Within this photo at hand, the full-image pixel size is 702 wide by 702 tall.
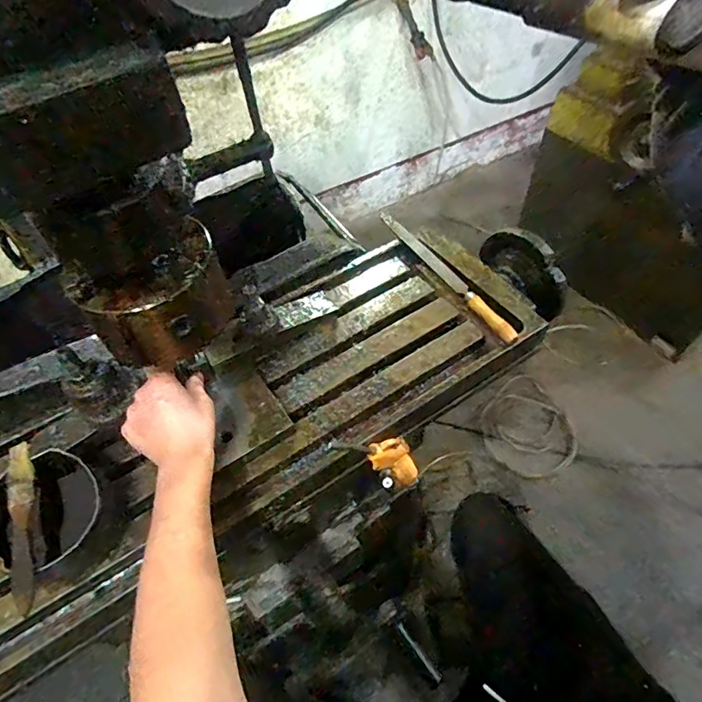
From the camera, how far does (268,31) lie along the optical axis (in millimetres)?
1400

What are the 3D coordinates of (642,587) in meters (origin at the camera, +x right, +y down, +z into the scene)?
(0.721, 0.585, 1.211)

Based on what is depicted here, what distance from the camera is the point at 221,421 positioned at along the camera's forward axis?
19.87 inches

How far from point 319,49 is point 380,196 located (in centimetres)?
67.1

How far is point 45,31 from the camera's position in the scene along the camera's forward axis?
23.0 cm

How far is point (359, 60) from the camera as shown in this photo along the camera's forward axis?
1.631m

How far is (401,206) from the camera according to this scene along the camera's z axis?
217.1 cm

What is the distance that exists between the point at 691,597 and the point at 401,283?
119.0 cm

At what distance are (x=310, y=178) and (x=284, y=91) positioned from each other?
1.197 feet

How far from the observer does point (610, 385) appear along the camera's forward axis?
1.586 metres

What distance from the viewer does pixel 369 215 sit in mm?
2115

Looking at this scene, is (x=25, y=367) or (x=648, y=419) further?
(x=648, y=419)

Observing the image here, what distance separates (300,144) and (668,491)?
1620mm

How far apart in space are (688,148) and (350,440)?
39.1 cm

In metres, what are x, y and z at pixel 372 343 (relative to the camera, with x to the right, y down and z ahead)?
(0.026, -0.009, 0.589)

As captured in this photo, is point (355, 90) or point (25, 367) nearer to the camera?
point (25, 367)

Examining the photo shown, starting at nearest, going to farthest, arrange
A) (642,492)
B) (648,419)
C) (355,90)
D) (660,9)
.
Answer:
(660,9) → (642,492) → (648,419) → (355,90)

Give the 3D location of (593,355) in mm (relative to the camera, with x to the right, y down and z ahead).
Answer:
(813, 15, 1630)

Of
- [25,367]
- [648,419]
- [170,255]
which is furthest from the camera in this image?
[648,419]

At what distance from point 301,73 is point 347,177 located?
0.481 meters

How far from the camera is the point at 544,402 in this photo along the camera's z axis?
148.5 cm

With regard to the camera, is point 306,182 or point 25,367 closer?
point 25,367

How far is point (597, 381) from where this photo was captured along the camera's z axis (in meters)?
1.600
